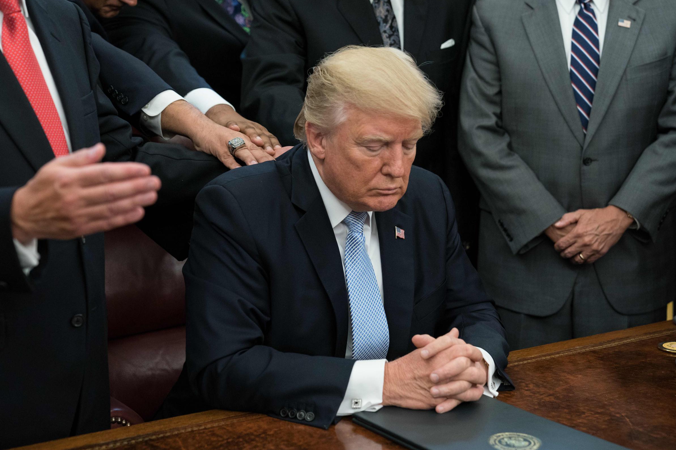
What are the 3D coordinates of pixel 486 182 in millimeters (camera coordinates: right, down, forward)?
(568, -161, 2790)

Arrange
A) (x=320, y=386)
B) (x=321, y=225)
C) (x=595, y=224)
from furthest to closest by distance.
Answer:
(x=595, y=224)
(x=321, y=225)
(x=320, y=386)

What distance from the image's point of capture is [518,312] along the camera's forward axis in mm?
2838

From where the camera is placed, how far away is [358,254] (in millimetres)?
1898

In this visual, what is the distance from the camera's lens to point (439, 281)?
6.69 ft

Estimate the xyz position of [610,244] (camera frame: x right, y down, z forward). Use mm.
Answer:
(1005, 73, 2698)

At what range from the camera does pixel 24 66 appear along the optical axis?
1.60 m

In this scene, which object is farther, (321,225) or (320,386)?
(321,225)

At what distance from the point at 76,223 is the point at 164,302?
1.37 metres

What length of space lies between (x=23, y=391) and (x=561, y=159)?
201 cm

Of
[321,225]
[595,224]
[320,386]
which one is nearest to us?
[320,386]

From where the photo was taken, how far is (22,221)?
3.92 feet

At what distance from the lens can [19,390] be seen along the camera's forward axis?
1.56 meters

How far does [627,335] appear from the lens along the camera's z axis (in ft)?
6.67

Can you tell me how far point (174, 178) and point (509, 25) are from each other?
148cm

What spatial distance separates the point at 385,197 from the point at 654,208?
137cm

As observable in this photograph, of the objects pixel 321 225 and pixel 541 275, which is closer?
pixel 321 225

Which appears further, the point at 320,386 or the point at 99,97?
the point at 99,97

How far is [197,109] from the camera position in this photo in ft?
7.23

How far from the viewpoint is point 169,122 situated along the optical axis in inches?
84.4

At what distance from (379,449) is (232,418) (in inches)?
13.8

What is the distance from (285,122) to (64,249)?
1112mm

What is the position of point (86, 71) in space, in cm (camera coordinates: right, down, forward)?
(-62, -38, 181)
